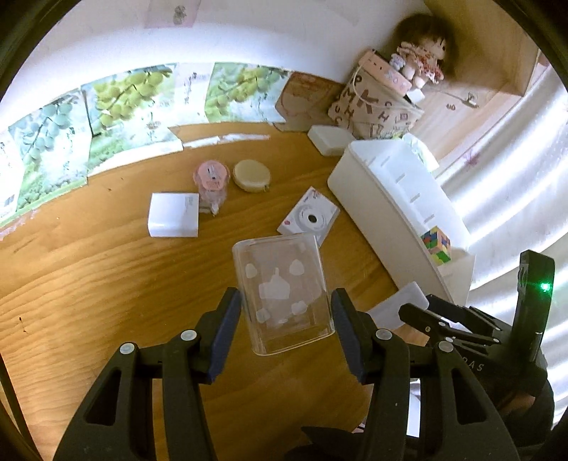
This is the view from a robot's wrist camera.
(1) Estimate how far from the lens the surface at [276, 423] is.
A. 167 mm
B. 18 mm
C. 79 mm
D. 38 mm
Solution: A
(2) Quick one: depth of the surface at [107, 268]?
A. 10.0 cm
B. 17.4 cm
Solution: B
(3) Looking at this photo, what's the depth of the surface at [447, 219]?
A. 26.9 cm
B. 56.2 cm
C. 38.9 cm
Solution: C
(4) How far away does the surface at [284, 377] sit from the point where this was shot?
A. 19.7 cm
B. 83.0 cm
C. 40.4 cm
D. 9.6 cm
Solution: A
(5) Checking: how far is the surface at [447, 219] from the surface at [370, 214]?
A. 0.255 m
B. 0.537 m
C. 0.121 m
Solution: A
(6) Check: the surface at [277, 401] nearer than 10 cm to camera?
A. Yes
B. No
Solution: B
